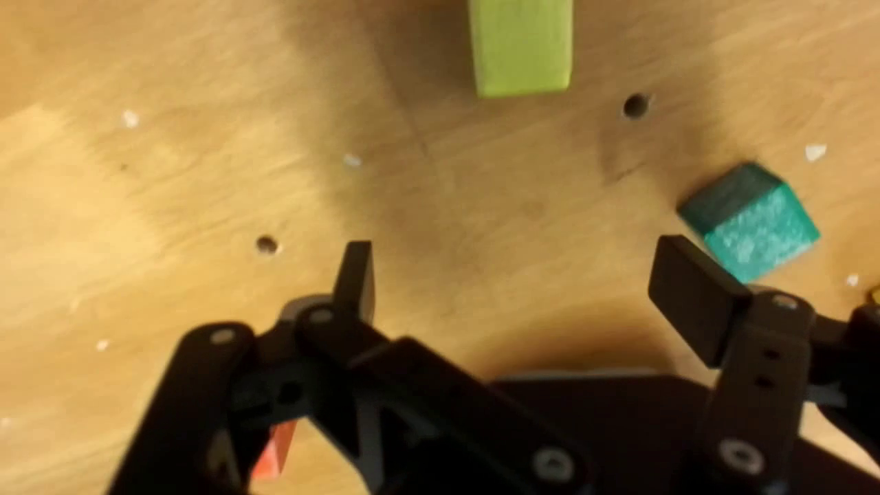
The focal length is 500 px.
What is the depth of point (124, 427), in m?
0.25
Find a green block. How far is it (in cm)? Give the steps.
Position in the image: (757, 221)
Edges: (719, 177), (777, 267)
Apparent size = √((777 − 719)² + (267 − 177)²) = 107 px
Actual size ≈ 3.8 cm
Depth = focal length × actual size ÷ apparent size = 500 × 3.8 ÷ 107 = 17.8 cm
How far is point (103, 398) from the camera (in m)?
0.24
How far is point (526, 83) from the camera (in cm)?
14.8
